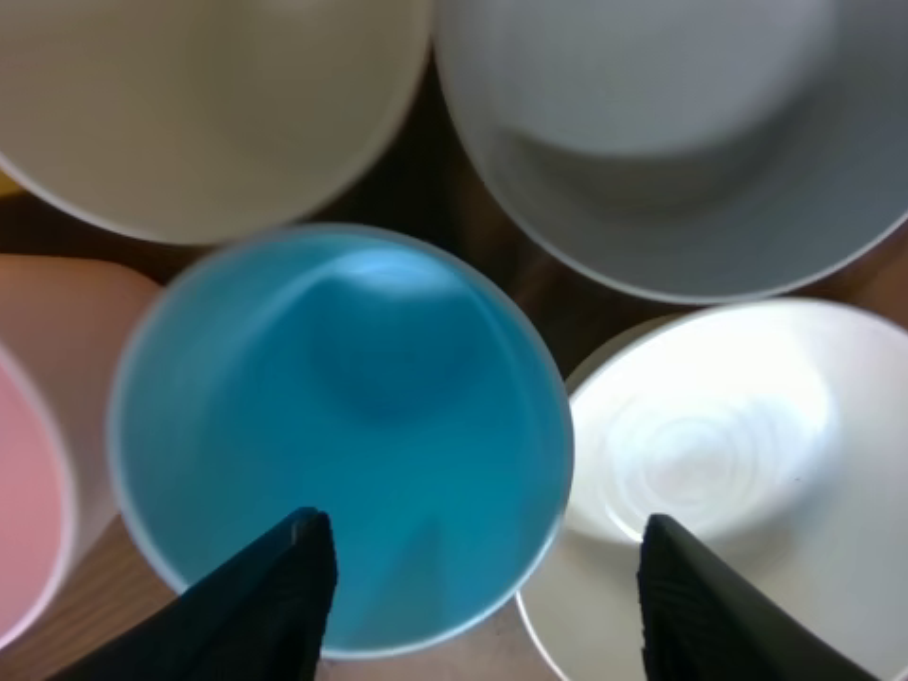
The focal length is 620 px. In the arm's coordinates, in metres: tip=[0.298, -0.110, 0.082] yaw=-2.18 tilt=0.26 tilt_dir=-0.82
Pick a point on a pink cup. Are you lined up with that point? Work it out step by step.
Pink cup: at (2, 324)
Going straight down, the gripper lands at: (466, 436)
Offset right in the picture ≈ -0.078 m
Offset up in the picture ≈ 0.036 m
Picture right, in the arm's axes = (cos(yaw), sin(yaw)) = (cos(-2.18), sin(-2.18)) = (-0.572, -0.820)
Picture up, in the arm's axes = (-sin(yaw), cos(yaw)) = (0.820, -0.572)
Move = offset right × picture right + offset up × picture up = -0.078 × (-0.572, -0.820) + 0.036 × (0.820, -0.572) = (0.074, 0.043) m
Goal = tip + move = (0.298, -0.110) + (0.074, 0.043) = (0.372, -0.067) m
Distance to move = √(0.074² + 0.043²) = 0.086 m
Lined up (within 0.02 m)? 0.086 ≥ 0.02, so no
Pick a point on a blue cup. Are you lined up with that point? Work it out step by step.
Blue cup: at (339, 386)
Going straight down, the gripper lands at: (466, 436)
Offset right in the picture ≈ -0.036 m
Offset up in the picture ≈ 0.006 m
Picture right, in the arm's axes = (cos(yaw), sin(yaw)) = (cos(-2.18), sin(-2.18)) = (-0.572, -0.820)
Picture up, in the arm's axes = (-sin(yaw), cos(yaw)) = (0.820, -0.572)
Move = offset right × picture right + offset up × picture up = -0.036 × (-0.572, -0.820) + 0.006 × (0.820, -0.572) = (0.026, 0.026) m
Goal = tip + move = (0.298, -0.110) + (0.026, 0.026) = (0.324, -0.084) m
Distance to move = √(0.026² + 0.026²) = 0.037 m
Lined up (within 0.02 m)? 0.037 ≥ 0.02, so no
